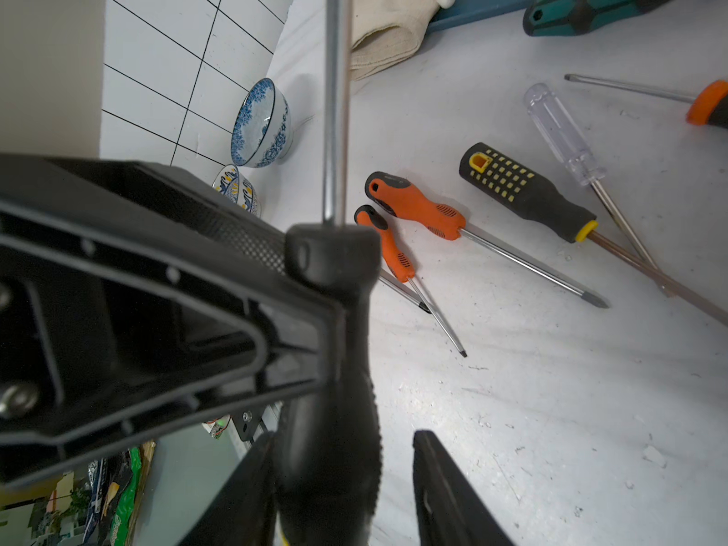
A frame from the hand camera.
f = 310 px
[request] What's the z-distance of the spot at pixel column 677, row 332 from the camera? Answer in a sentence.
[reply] The distance from the camera to the spot at pixel column 677, row 332 comes out to 16.4 cm.
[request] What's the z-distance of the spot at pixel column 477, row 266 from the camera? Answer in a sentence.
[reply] The distance from the camera to the spot at pixel column 477, row 266 comes out to 23.6 cm.
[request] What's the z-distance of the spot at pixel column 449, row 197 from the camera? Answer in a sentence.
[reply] The distance from the camera to the spot at pixel column 449, row 197 comes out to 26.2 cm.
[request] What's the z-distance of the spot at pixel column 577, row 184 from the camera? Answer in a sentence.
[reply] The distance from the camera to the spot at pixel column 577, row 184 comes out to 20.2 cm.
